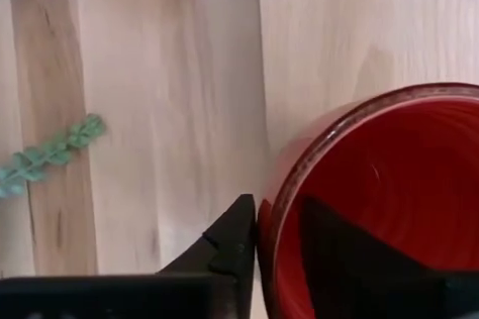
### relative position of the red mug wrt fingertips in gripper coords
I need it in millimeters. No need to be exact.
61 mm right; 8 mm up; 22 mm forward.

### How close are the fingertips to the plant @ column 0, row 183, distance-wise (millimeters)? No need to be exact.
About 188 mm.

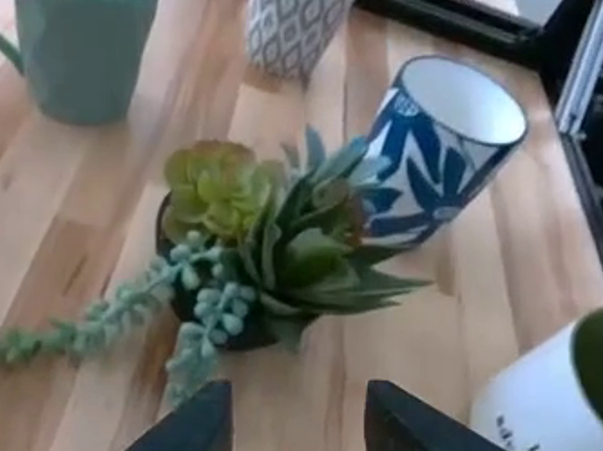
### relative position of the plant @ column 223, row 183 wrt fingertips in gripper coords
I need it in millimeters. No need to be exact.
26 mm left; 13 mm up; 195 mm forward.

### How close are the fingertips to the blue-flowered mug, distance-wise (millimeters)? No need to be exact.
About 259 mm.

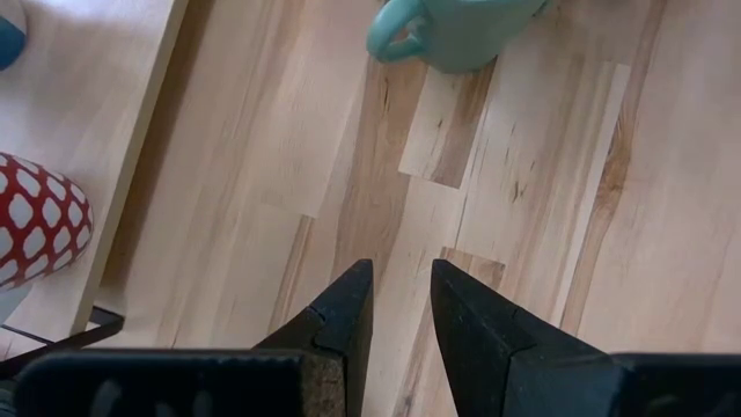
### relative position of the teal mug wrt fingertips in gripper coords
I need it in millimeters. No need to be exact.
35 mm right; 78 mm up; 118 mm forward.

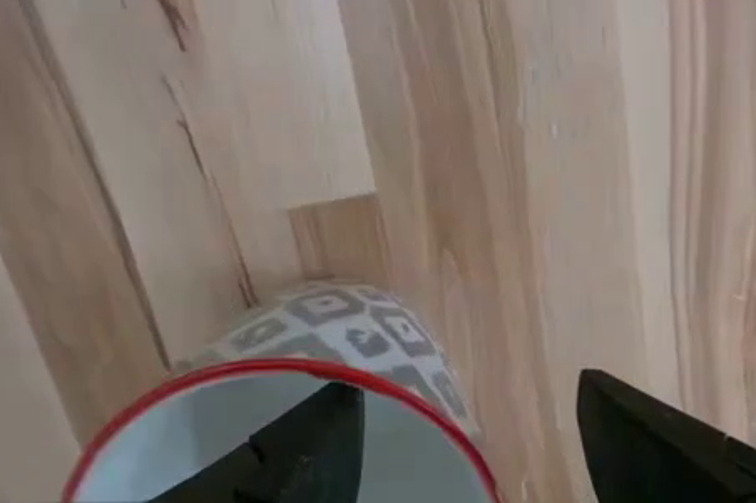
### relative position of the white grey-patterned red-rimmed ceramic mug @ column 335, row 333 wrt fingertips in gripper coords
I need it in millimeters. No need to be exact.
30 mm left; 8 mm up; 13 mm forward.

